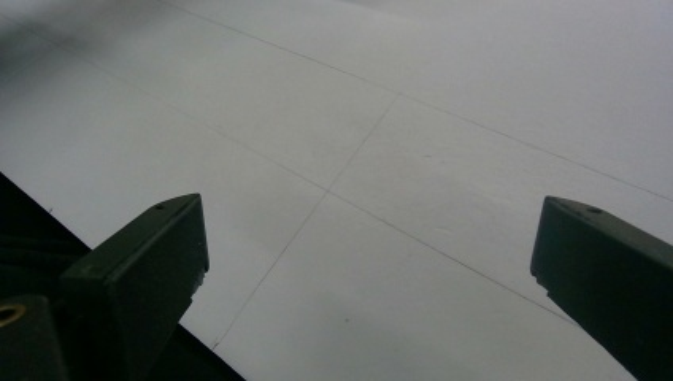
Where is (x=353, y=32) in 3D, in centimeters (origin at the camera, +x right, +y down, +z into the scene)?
(1.4, -13.1, 28.6)

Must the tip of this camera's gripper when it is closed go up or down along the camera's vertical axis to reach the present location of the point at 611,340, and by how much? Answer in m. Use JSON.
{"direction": "down", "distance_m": 0.025}

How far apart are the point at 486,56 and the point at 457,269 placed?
167 millimetres

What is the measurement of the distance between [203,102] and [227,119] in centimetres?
2.9

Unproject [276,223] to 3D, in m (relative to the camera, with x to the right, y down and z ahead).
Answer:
(-0.036, 0.020, 0.212)

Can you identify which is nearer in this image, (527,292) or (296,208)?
(527,292)

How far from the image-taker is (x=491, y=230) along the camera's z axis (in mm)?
196

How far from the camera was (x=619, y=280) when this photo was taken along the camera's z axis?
0.07m

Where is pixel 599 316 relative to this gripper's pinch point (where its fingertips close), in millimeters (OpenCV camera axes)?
(48, 21, -38)

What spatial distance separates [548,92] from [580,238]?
0.20m

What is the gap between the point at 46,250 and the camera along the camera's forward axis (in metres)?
0.22

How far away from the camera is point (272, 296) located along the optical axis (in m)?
0.19

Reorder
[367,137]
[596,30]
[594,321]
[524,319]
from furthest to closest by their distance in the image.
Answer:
[596,30]
[367,137]
[524,319]
[594,321]

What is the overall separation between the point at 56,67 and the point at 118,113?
96mm

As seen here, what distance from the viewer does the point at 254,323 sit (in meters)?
0.19

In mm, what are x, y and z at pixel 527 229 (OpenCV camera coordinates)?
(108, 22, 194)

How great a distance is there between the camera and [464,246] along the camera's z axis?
19.3 centimetres

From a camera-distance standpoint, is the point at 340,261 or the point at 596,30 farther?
the point at 596,30

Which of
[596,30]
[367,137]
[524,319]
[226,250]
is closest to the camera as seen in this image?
[524,319]

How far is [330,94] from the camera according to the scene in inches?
10.10

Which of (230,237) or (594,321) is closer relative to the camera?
(594,321)

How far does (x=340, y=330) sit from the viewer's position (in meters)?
0.18

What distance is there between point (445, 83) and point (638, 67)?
13.3 cm

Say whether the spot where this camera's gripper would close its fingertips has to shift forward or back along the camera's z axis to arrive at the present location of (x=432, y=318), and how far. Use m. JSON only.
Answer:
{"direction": "forward", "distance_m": 0.065}

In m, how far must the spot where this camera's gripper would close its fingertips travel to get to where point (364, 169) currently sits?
0.11

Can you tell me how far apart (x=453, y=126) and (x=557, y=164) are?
0.07 m

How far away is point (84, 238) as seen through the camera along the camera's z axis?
220 mm
